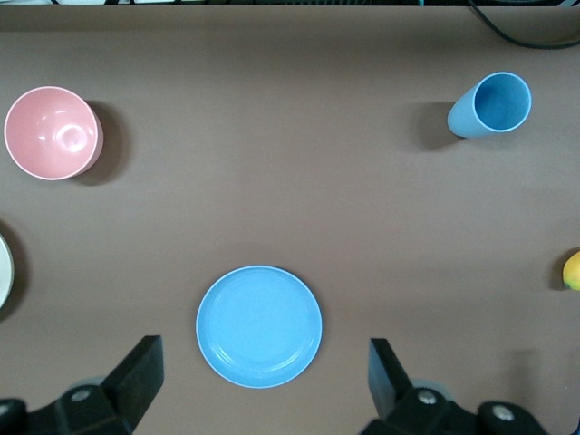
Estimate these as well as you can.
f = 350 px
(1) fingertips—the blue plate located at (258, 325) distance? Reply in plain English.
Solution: The fingertips are 424 mm from the blue plate.
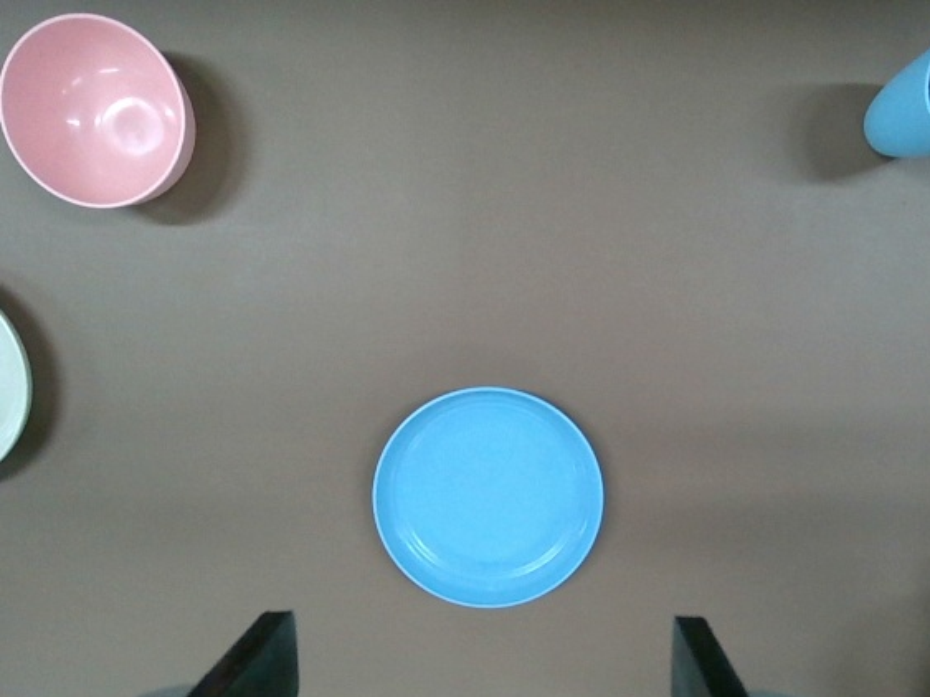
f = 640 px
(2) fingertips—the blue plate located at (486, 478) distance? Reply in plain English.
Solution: The fingertips are 405 mm from the blue plate.
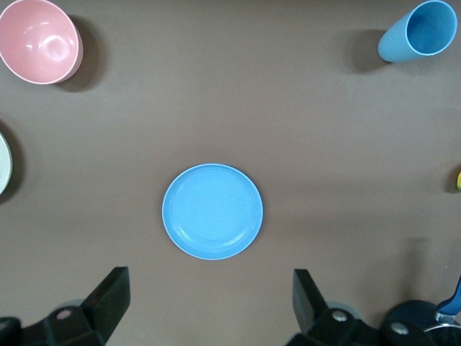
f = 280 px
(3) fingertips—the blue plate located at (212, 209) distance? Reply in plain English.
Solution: The fingertips are 405 mm from the blue plate.
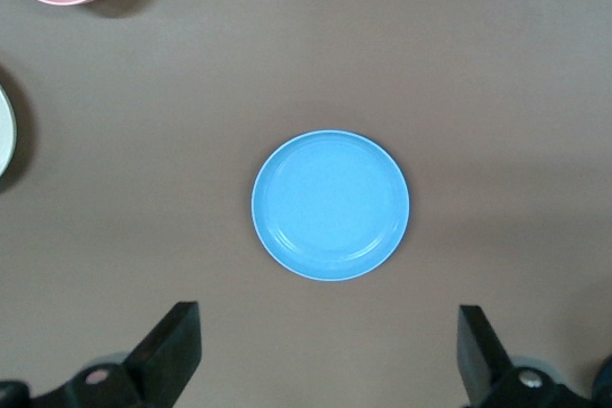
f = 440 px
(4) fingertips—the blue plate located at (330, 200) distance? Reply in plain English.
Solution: The fingertips are 407 mm from the blue plate.
